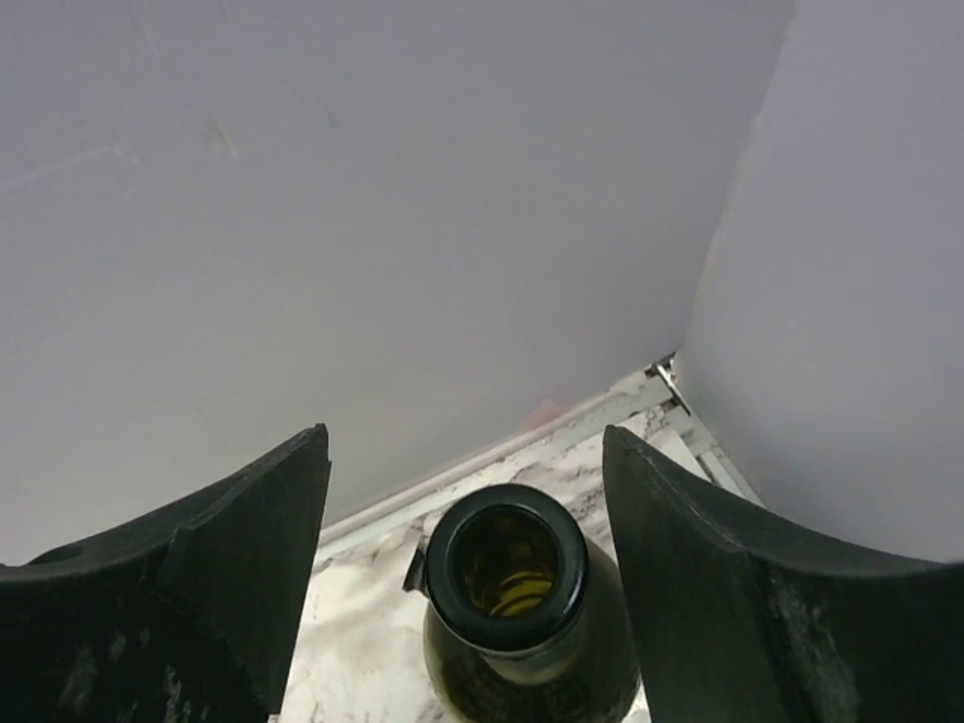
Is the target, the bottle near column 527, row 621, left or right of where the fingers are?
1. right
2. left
1
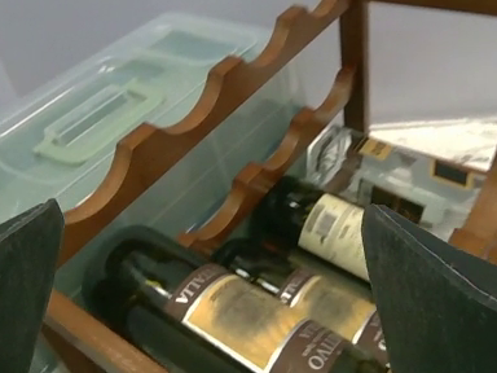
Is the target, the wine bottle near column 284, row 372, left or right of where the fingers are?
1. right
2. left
1
